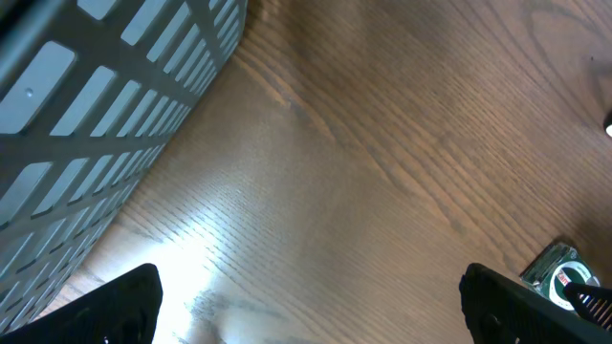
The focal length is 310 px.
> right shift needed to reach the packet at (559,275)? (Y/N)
Y
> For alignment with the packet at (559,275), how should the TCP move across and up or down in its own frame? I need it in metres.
right 0.288, down 0.189
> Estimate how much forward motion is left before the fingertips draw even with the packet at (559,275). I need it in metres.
0.194
